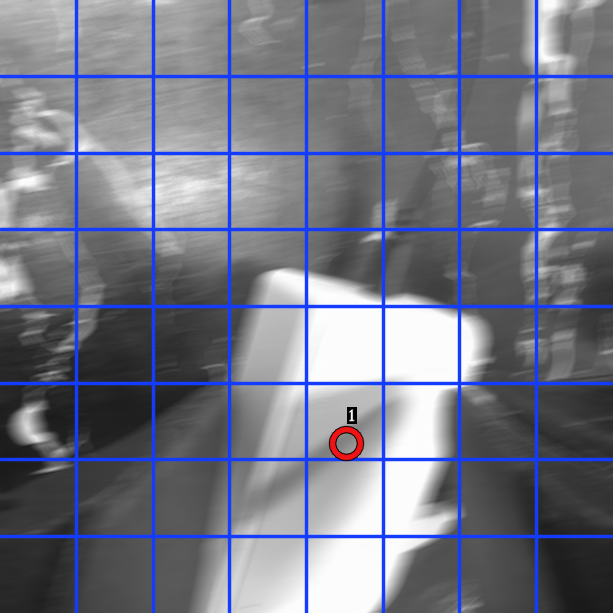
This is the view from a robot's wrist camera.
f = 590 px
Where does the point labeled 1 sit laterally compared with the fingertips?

Right: 0.004 m.

